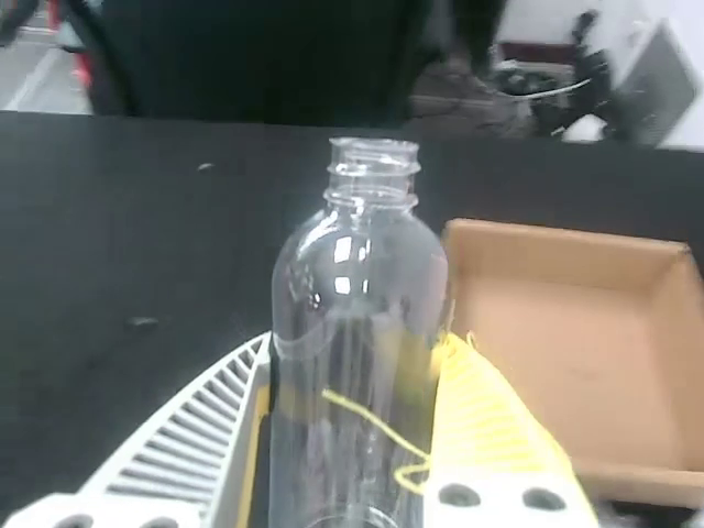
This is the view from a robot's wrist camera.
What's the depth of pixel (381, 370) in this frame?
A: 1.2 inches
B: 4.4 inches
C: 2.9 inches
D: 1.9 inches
B: 4.4 inches
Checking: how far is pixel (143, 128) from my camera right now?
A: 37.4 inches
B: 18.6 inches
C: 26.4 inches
B: 18.6 inches
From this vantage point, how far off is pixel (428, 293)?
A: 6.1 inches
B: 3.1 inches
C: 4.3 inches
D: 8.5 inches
C: 4.3 inches
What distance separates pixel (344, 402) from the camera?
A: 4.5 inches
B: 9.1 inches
A: 4.5 inches
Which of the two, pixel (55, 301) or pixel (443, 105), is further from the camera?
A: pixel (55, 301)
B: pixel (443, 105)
B: pixel (443, 105)
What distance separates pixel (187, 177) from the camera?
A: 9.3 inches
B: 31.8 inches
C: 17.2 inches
C: 17.2 inches
